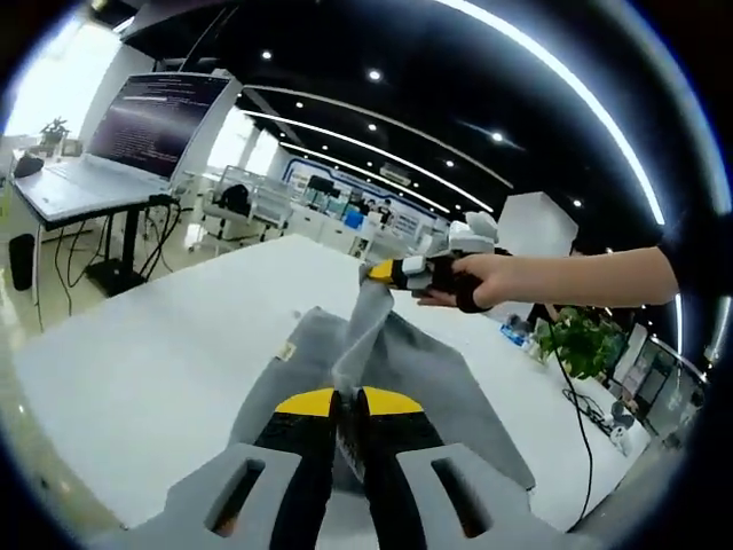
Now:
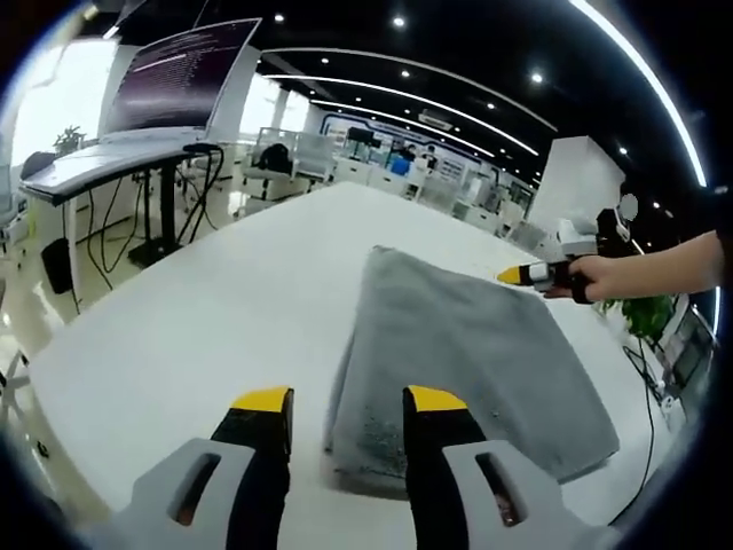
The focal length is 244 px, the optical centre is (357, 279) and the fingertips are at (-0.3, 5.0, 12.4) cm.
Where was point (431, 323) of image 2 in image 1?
[341, 377]
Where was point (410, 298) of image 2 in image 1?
[329, 355]
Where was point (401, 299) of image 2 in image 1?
[319, 356]
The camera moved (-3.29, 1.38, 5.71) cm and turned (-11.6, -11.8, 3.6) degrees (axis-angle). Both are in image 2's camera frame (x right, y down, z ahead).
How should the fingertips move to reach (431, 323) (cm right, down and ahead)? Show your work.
In image 1: (341, 377)
Lens distortion: too large to triangulate
Depth: about 25.9 cm
Right of the camera: about 8.1 cm
Down from the camera: about 5.0 cm
Offset = (right, down, depth) - fingertips = (8.1, 5.0, 25.9) - (-0.3, 5.0, 12.4) = (8.4, 0.0, 13.5) cm
Between the fingers? no
